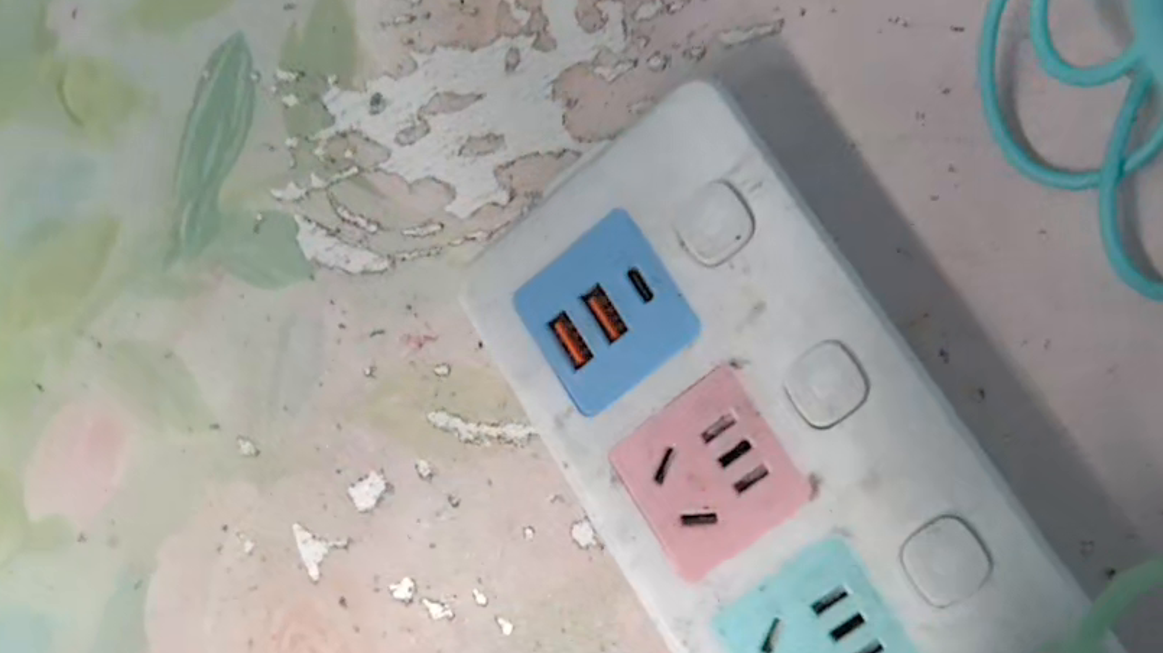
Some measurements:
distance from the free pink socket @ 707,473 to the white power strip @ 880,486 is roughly 3.7 cm
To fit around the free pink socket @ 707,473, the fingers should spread 3.3 cm.
